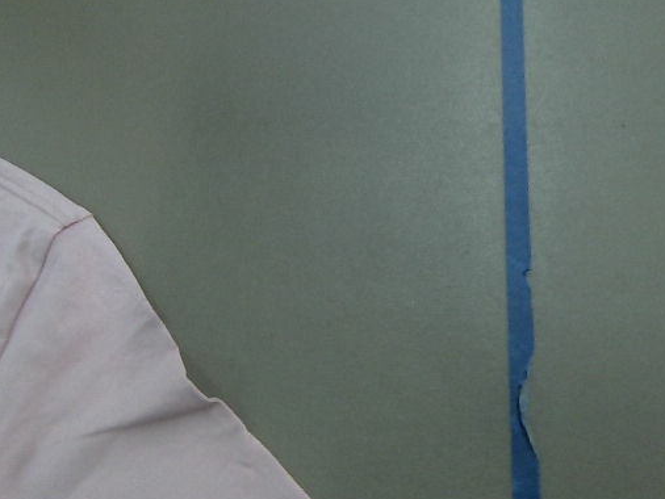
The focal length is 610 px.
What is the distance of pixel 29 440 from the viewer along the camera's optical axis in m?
0.239

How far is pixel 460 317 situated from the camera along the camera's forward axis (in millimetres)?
238

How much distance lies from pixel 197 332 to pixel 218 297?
17 millimetres

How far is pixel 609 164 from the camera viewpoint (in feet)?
0.829

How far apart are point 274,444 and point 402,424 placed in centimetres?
4.9

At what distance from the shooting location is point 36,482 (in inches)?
9.19

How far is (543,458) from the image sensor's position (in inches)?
8.60

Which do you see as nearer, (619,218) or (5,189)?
(619,218)

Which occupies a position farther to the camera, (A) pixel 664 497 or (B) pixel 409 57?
(B) pixel 409 57

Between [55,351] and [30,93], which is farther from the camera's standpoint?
[30,93]

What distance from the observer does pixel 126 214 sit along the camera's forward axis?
268 millimetres

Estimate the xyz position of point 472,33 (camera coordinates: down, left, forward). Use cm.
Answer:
(-10.0, -6.4, 28.0)

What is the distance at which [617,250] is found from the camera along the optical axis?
0.241 meters

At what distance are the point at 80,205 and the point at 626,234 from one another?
0.761ft

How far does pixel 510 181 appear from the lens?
0.835 feet

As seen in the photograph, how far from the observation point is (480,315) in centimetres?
23.8

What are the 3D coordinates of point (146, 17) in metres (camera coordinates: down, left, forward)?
(-0.115, 0.092, 0.302)

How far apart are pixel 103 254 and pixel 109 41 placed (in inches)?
4.39

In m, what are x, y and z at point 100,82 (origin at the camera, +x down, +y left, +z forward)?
(-0.080, 0.111, 0.292)

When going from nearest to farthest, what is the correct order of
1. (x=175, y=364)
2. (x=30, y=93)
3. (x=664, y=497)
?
(x=664, y=497) < (x=175, y=364) < (x=30, y=93)

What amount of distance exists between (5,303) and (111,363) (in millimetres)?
56

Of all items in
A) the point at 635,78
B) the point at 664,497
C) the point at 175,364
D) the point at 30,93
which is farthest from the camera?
the point at 30,93

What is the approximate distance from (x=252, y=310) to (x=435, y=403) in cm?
8.1
